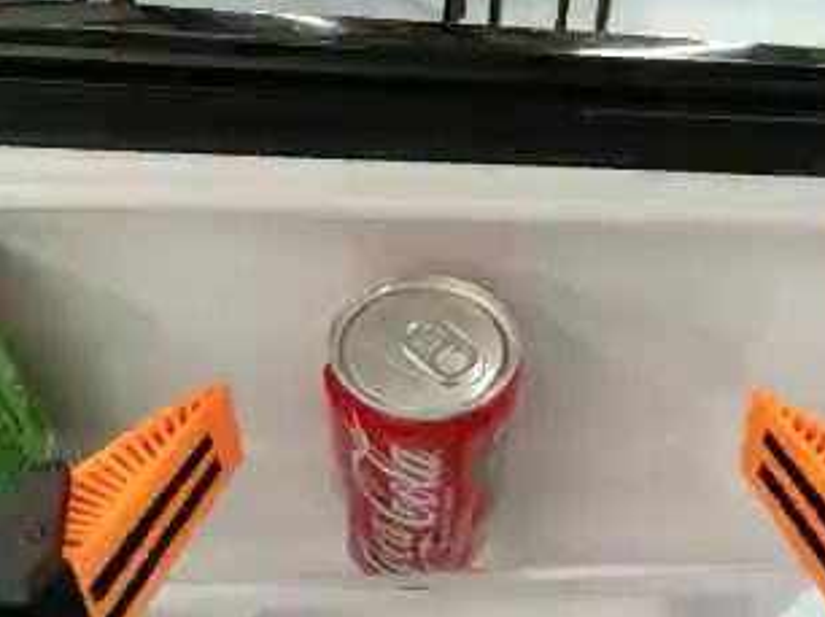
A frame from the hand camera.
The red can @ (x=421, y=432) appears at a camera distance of 167 millimetres.
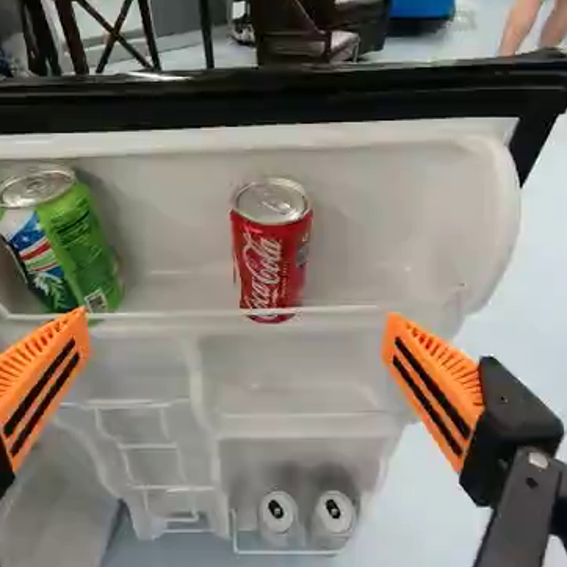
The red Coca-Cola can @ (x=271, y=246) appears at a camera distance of 244 millimetres.
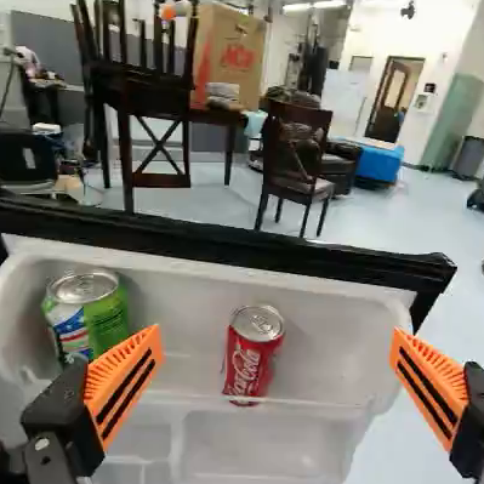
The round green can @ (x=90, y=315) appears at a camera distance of 242 millimetres.
